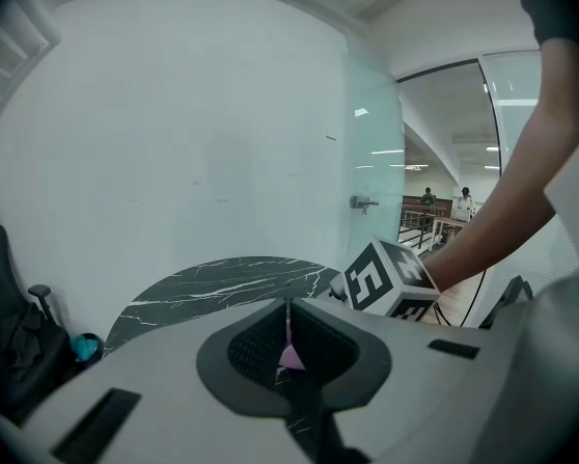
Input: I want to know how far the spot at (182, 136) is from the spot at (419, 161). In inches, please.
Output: About 200.6 in apart.
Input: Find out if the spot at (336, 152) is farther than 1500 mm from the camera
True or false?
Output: False
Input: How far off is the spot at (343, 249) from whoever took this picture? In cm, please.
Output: 111.6 cm from the camera.
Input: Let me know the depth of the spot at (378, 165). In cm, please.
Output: About 109.3 cm.
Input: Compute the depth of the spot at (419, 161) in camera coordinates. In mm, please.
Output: Roughly 3300 mm from the viewpoint.
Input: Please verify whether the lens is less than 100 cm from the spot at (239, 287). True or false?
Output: True
